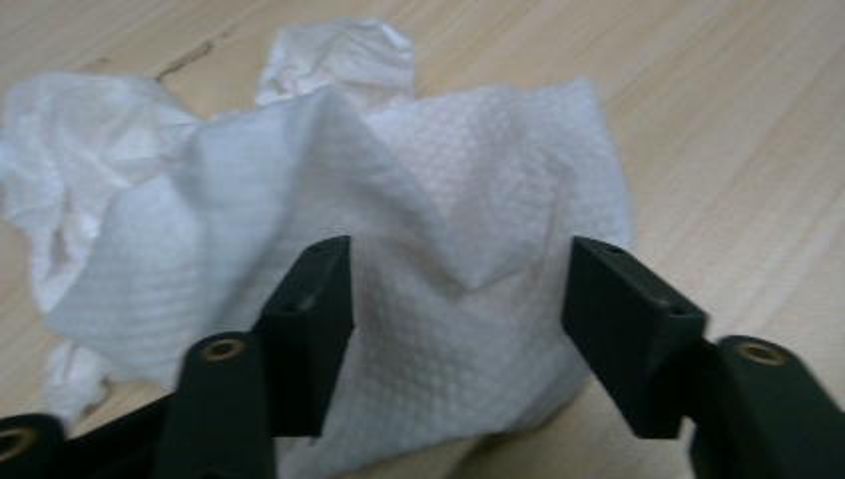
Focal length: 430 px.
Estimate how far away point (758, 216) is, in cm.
11.4
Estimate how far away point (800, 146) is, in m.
0.12
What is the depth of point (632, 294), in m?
0.07
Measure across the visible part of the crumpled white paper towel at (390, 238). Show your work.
Actual size ≈ 16.4 cm
Endpoints: (38, 303), (626, 195)
Size in the image = √((626 − 38)² + (303 − 195)²) = 598 px
